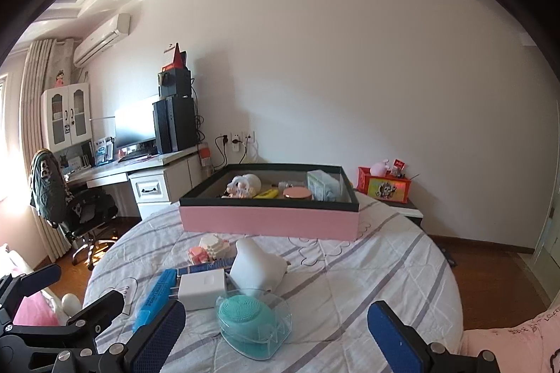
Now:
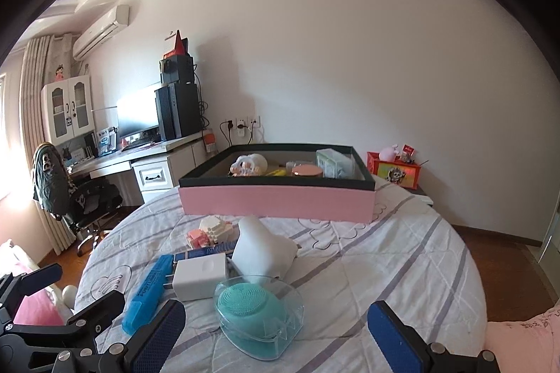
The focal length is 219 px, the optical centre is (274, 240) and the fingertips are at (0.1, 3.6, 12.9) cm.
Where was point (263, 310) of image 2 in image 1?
[257, 318]
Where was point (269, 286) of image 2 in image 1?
[262, 298]
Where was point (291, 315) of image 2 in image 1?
[281, 322]
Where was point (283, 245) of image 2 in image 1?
[274, 262]
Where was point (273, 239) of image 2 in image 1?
[266, 258]
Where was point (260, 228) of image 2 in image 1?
[254, 248]
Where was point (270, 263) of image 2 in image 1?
[263, 278]
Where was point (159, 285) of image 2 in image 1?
[164, 296]
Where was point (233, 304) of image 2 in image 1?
[232, 313]
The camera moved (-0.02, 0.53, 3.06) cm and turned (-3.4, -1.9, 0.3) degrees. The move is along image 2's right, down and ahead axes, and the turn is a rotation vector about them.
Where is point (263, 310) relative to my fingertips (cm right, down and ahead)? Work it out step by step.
Same point in image 1: (257, 318)
Lens distortion: small
Without the rotation = (257, 318) rotated by (3.4, 1.9, -0.3) degrees = (265, 304)
Shift in y = 304 - 310 = -6 px, too small to triangulate
Depth ≈ 14.3 cm
Right of the camera ≈ -0.8 cm
Down from the camera ≈ 4.7 cm
From the fingertips = (right, down, depth) - fingertips = (-0.8, 4.7, 14.3) - (0.1, 3.6, 12.9) = (-0.9, 1.1, 1.4) cm
If I closed now, would that point be between the fingertips? maybe
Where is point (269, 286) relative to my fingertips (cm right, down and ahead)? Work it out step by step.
Same point in image 1: (262, 298)
Lens distortion: small
Without the rotation = (262, 298) rotated by (3.4, 1.9, -0.3) degrees = (270, 284)
Shift in y = 284 - 286 = -2 px, too small to triangulate
Depth ≈ 16.8 cm
Right of the camera = (x - centre x) * depth / focal length = (269 - 274) * 16.8 / 219 = -0.4 cm
Down from the camera = (y - centre y) * depth / focal length = (286 - 240) * 16.8 / 219 = 3.5 cm
From the fingertips = (right, down, depth) - fingertips = (-0.4, 3.5, 16.8) - (0.1, 3.6, 12.9) = (-0.5, -0.1, 3.9) cm
If I closed now, would that point be between the fingertips? no
